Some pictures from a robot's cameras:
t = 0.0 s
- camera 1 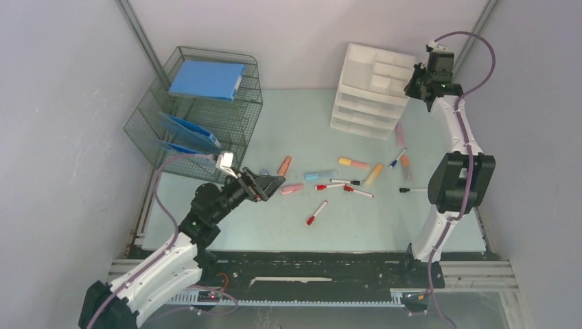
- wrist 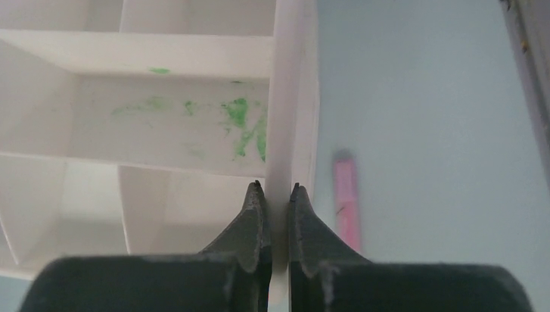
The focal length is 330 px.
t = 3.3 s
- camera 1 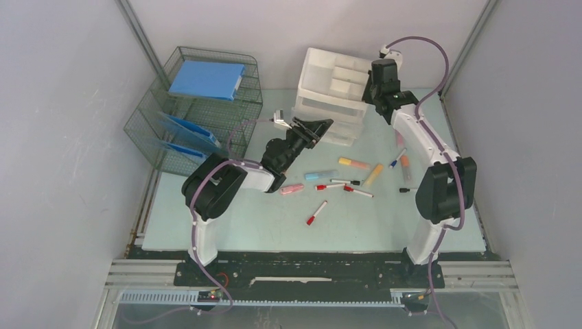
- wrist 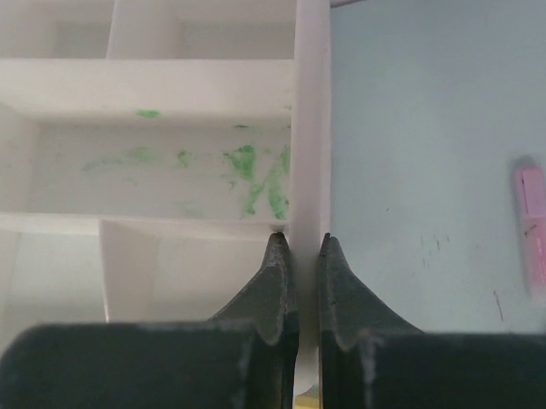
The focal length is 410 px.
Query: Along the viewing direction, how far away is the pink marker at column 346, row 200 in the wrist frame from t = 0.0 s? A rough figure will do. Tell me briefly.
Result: I'd say 0.35 m.
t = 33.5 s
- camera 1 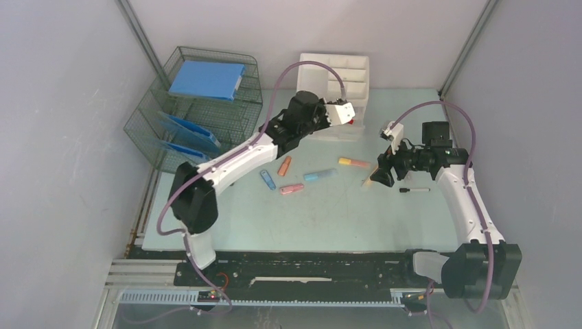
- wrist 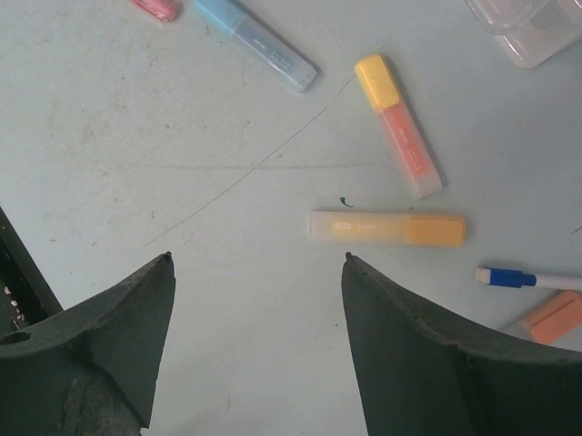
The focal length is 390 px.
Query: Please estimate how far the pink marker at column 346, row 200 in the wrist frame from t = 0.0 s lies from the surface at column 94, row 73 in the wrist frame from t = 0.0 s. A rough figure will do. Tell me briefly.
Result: The distance is about 0.26 m.
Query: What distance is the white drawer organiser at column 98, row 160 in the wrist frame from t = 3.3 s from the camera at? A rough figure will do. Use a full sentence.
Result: The camera is 0.21 m from the white drawer organiser at column 98, row 160 in the wrist frame from t = 3.3 s.
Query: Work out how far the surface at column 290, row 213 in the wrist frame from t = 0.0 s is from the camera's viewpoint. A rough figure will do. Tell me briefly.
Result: Its depth is about 0.11 m.
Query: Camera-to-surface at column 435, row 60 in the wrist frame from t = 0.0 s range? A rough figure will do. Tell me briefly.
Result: Estimated at 0.35 m.
